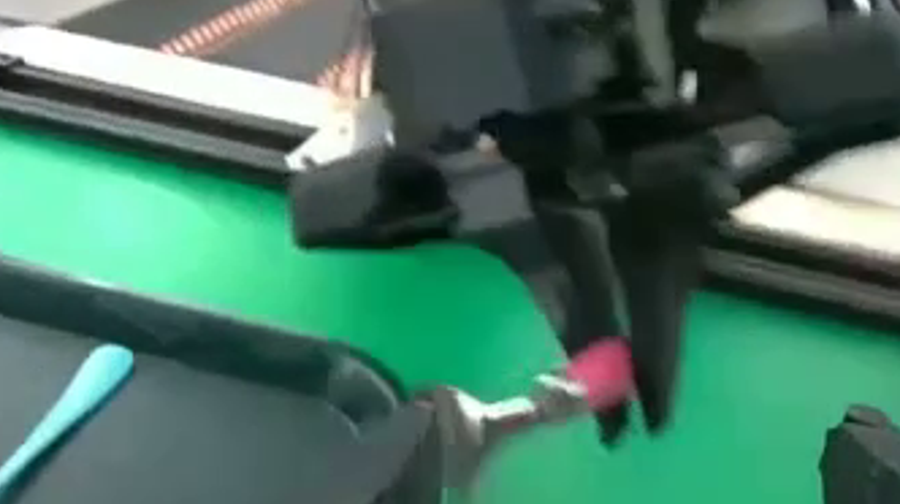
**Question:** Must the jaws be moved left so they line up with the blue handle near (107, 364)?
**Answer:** Yes.

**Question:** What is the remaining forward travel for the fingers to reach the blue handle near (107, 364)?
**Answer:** About 25.4 centimetres, forward only.

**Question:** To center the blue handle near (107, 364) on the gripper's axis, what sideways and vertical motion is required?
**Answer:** Shift 20.8 centimetres to the left and 10.7 centimetres down.

